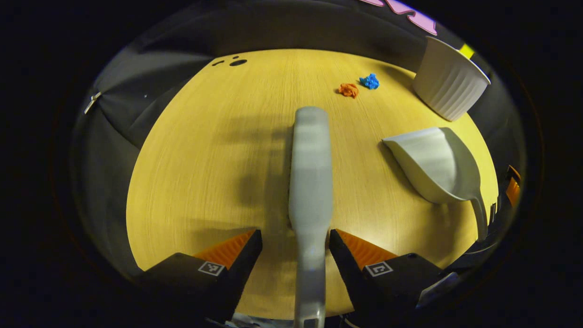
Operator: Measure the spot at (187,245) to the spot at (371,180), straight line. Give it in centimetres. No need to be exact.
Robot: Approximately 25 cm.
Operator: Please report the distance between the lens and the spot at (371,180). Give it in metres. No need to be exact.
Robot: Roughly 0.17 m.
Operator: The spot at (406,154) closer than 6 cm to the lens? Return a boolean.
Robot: false
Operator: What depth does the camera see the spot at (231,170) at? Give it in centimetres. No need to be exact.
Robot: I'd say 17 cm.
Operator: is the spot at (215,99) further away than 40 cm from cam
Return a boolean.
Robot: false
